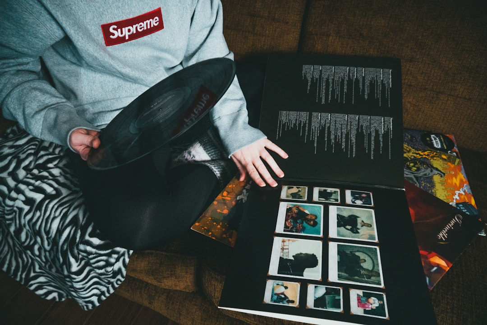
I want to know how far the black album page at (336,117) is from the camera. 74.4 cm
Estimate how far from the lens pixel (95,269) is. 71.2 cm
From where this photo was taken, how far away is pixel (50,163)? 76.2 cm
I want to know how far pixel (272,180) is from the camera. 68.1 cm
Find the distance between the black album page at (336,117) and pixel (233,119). 22.0 cm
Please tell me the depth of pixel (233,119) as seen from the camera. 77.3 cm
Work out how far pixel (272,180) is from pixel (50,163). 48.3 cm
